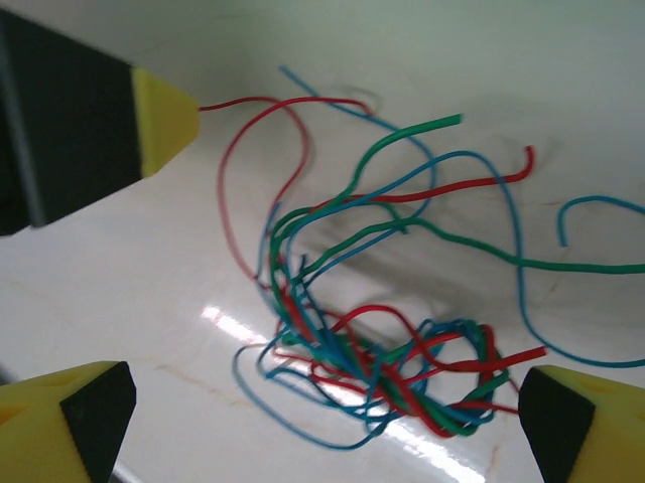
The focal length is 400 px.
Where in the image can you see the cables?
[403,231]

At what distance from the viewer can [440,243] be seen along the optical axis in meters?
0.172

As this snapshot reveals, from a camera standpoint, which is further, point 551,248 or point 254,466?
point 254,466

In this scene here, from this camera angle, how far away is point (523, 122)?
6.40 inches

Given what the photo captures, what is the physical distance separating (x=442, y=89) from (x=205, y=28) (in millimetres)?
130

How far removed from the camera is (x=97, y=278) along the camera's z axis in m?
0.231

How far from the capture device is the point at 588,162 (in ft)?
0.510

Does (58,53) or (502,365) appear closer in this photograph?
(58,53)

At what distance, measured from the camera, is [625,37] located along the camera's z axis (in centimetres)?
15.2

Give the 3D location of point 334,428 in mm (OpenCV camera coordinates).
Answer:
(6, 89, 187)

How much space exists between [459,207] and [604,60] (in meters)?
0.078

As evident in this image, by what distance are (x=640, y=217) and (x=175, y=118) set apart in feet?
0.580

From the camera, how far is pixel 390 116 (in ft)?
0.589

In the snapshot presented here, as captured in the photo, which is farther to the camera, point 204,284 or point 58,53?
point 204,284

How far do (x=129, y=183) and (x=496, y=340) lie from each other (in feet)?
0.503

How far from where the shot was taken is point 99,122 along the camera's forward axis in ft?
0.383

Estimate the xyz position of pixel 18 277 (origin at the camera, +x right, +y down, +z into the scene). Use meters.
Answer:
(-0.193, 0.023, 0.251)

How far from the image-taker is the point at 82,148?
0.380 feet
